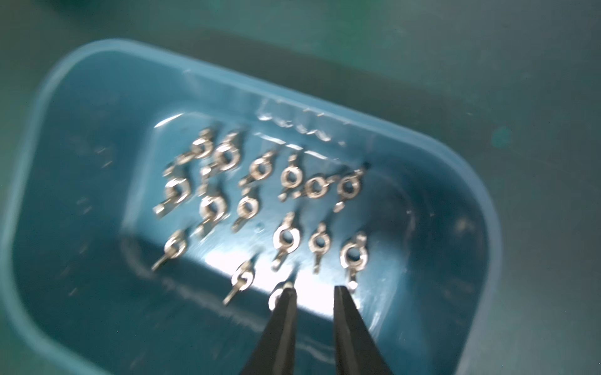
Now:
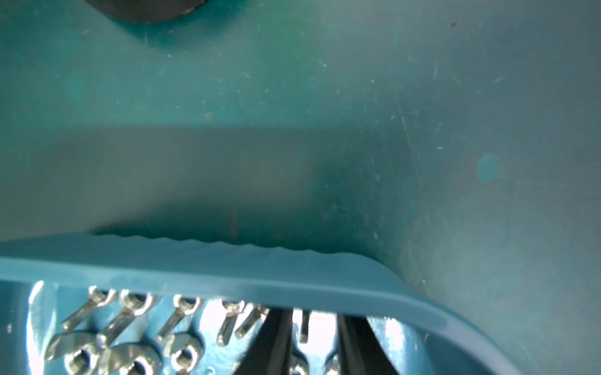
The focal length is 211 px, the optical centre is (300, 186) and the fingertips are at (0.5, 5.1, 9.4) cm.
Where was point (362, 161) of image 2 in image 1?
[409, 109]
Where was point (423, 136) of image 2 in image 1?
[458, 102]
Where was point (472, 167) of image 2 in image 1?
[489, 133]
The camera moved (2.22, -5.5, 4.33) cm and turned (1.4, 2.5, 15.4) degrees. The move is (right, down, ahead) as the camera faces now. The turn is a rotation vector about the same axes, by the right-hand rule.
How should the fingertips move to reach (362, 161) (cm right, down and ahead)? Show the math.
In image 1: (409, 109)
Lens distortion: small
Without the rotation = (409, 109) rotated by (-1.4, -2.5, -15.4) degrees = (374, 92)
Disparity in y = 92 - 161 = -69 px
Pixels from centre = 92 - 186 = -94 px
Depth = (focal length * move down - pixels from centre * move ahead) / disparity = (211 * (-5.5) - (-94) * 4.33) / (-69) = (-1160.5 - (-407.02)) / (-69) = -753.48 / (-69) = 10.9 cm
Right of the camera = (x - centre x) * depth / focal length = (362 - 300) * 10.9 / 211 = 3.2 cm
Down from the camera = (y - centre y) * depth / focal length = (161 - 186) * 10.9 / 211 = -1.3 cm
From the fingertips = (right, down, depth) - fingertips = (3.2, -1.3, 10.9) - (0.5, 5.1, 9.4) = (2.7, -6.4, 1.5) cm
If I closed now, would that point be between the fingertips? no
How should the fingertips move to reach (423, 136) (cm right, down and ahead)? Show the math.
In image 1: (458, 102)
Lens distortion: small
Without the rotation = (458, 102) rotated by (-1.4, -2.5, -15.4) degrees = (417, 74)
Disparity in y = 74 - 136 = -62 px
Pixels from centre = 74 - 186 = -112 px
Depth = (focal length * move down - pixels from centre * move ahead) / disparity = (211 * (-5.5) - (-112) * 4.33) / (-62) = (-1160.5 - (-484.96)) / (-62) = -675.54 / (-62) = 10.9 cm
Right of the camera ≈ 6.4 cm
Down from the camera ≈ -2.4 cm
From the fingertips = (right, down, depth) - fingertips = (6.4, -2.4, 10.9) - (0.5, 5.1, 9.4) = (5.9, -7.5, 1.5) cm
If I closed now, would that point be between the fingertips? no
